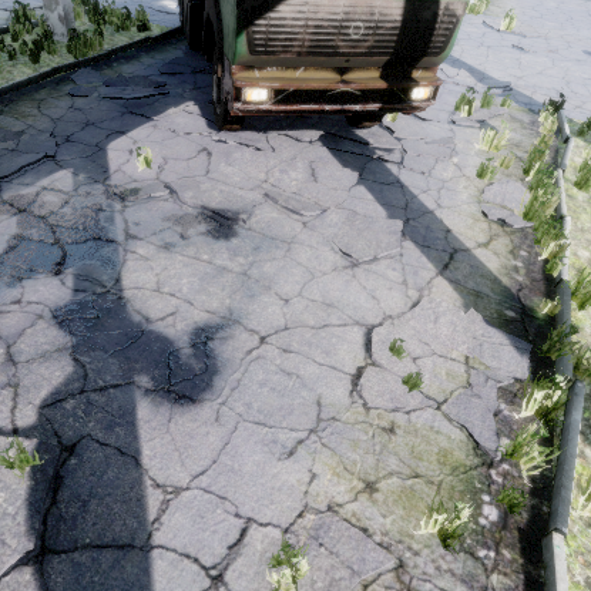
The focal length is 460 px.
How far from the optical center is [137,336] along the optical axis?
4.09 meters

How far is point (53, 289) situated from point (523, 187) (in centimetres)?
647

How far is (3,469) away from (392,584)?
268 centimetres

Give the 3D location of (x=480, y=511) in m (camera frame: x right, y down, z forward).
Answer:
(1.28, 1.53, 3.49)

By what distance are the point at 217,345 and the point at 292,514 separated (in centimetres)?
158

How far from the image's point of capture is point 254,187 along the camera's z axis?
6.26 metres

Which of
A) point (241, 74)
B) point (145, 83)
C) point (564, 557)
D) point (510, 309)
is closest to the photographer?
point (564, 557)

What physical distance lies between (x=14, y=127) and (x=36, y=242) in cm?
316

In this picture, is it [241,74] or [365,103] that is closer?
[241,74]

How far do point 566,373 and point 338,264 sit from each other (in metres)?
2.35

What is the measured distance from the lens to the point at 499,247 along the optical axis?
5.99 metres

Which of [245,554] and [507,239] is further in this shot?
[507,239]

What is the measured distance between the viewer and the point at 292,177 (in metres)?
6.52

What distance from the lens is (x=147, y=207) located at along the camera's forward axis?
18.3ft

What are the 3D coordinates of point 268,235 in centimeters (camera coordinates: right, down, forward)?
(-36, -73, 550)

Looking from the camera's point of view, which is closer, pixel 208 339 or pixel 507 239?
pixel 208 339

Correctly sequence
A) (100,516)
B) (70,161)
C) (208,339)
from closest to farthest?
(100,516) → (208,339) → (70,161)

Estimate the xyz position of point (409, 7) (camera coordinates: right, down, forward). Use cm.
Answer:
(133, -346, 554)

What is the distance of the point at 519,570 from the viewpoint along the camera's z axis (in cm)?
325

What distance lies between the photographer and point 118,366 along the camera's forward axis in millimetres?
3831

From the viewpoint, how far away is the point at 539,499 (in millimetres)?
3639

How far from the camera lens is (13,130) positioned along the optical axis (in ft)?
21.5

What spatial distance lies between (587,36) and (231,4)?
15.2m
